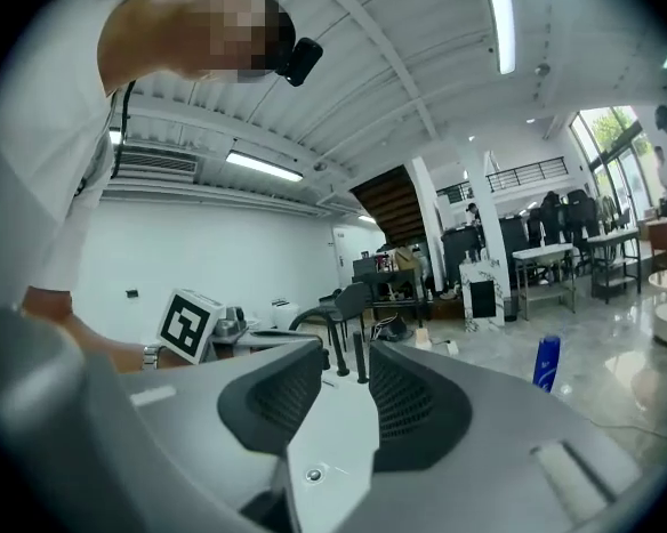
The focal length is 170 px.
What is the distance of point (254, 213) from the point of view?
337.3 centimetres

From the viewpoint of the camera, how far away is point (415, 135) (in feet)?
7.166

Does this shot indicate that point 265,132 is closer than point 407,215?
Yes

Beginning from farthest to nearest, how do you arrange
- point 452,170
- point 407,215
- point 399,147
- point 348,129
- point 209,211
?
point 452,170
point 407,215
point 209,211
point 399,147
point 348,129

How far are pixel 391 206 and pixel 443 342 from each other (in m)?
3.167

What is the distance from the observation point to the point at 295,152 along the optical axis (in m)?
2.193

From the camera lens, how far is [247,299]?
3069mm

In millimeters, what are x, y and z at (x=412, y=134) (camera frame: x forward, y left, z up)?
(2160, -1244, 2123)

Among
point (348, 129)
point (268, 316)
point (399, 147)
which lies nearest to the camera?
point (348, 129)

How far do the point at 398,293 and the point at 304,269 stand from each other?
232.0 cm

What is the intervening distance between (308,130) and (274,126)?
469 millimetres

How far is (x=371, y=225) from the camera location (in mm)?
5875

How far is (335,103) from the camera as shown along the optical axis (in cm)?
158.2

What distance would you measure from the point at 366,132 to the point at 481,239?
2456 mm

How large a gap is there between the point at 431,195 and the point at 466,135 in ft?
5.359

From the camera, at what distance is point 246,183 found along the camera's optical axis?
297.5cm

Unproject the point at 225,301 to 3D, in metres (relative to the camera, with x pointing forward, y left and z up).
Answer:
(2.774, 1.905, -0.630)

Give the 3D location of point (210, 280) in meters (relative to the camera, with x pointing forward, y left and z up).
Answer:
(2.647, 2.112, -0.246)

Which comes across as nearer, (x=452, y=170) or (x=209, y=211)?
(x=209, y=211)

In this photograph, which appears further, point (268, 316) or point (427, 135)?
point (268, 316)

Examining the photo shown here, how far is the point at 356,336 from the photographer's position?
1.866 ft

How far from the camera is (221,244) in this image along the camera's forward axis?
2.841 m

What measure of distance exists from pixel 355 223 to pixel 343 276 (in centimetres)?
189.2
